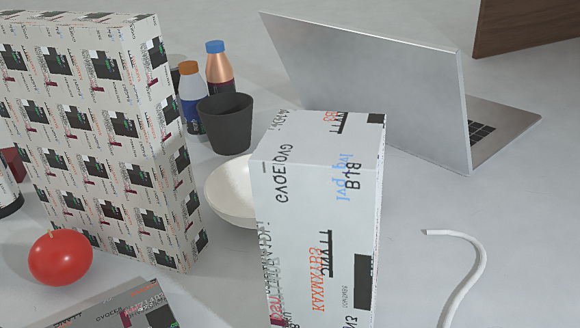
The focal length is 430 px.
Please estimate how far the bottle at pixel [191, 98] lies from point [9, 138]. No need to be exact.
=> approx. 15 inches
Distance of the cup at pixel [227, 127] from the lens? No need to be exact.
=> approx. 25 inches
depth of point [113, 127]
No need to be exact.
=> approx. 15 inches
